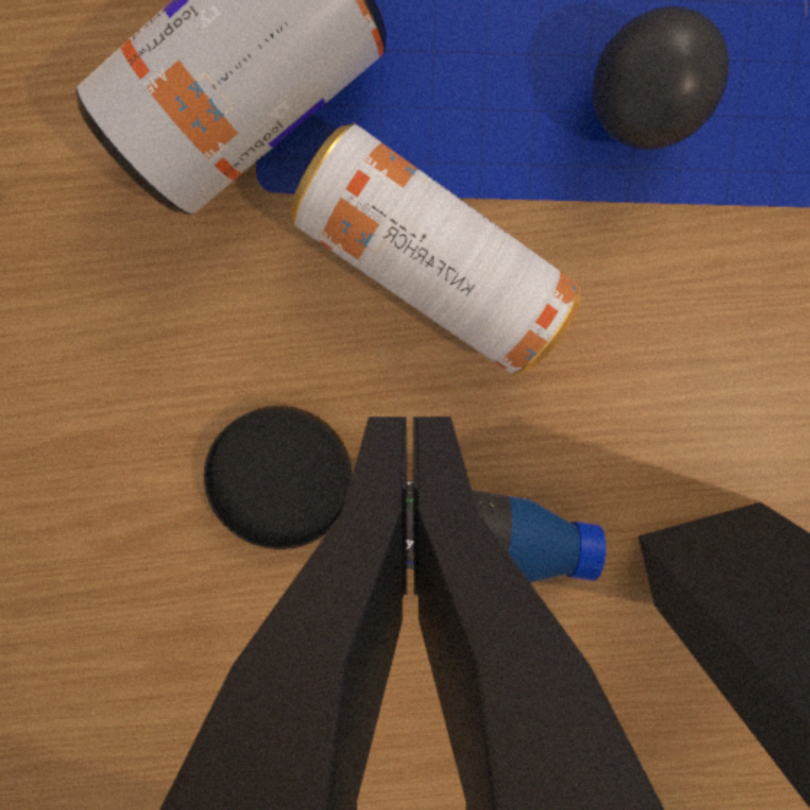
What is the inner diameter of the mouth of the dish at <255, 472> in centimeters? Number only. 7.7
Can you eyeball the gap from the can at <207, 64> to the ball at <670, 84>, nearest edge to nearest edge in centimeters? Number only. 9.4
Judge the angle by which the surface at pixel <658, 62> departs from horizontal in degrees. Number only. 23
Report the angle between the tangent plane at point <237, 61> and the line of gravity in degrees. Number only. 72
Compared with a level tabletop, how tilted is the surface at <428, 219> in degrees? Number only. 20
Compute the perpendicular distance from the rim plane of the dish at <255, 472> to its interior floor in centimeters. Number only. 0.9
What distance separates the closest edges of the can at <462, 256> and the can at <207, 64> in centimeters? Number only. 1.3
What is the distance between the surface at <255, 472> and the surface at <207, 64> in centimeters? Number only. 19.8
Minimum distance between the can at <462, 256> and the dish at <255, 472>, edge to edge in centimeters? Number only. 8.0
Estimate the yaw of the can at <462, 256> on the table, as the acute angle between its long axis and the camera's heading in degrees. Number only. 54
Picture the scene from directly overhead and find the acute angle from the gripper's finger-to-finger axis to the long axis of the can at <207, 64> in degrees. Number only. 37
